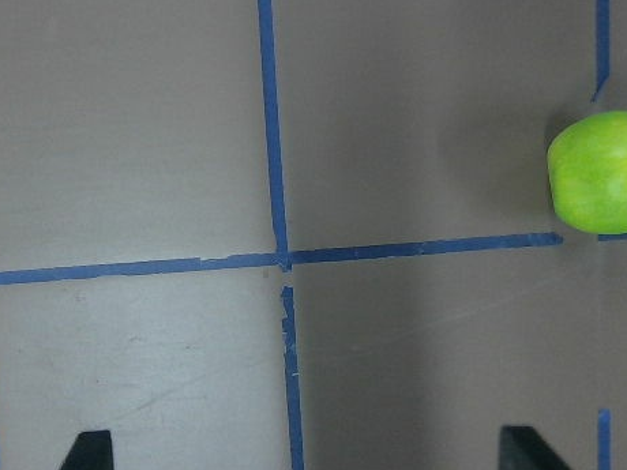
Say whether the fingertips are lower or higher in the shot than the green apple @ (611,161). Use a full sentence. In the shot, the fingertips appear lower than the green apple @ (611,161).
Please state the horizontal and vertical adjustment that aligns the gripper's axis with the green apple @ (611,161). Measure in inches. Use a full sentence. In the gripper's frame, pointing the fingers straight at the green apple @ (611,161) calls for a shift of 8.5 in to the right and 2.5 in up.
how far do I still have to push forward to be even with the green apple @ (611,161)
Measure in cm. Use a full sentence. Counting only the direction the gripper points, the green apple @ (611,161) is ahead of the jaw tips by 25.4 cm.
